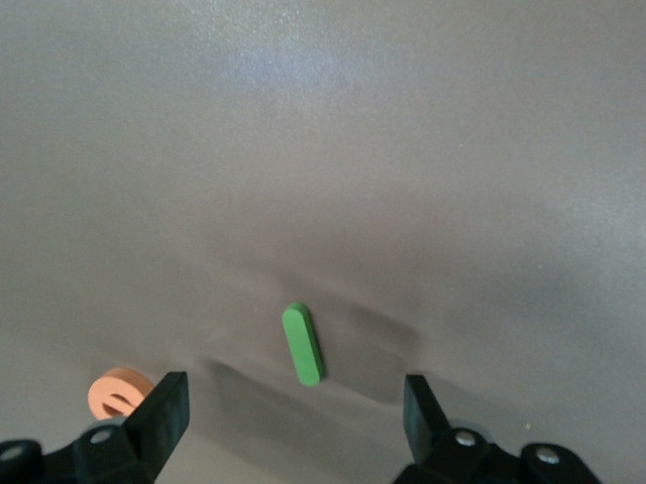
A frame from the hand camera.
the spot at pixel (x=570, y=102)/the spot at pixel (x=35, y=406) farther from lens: the spot at pixel (x=35, y=406)
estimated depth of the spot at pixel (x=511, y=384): 149mm
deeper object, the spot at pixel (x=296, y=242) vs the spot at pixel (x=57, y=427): the spot at pixel (x=57, y=427)
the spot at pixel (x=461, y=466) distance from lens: 95mm
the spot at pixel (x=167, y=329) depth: 163mm
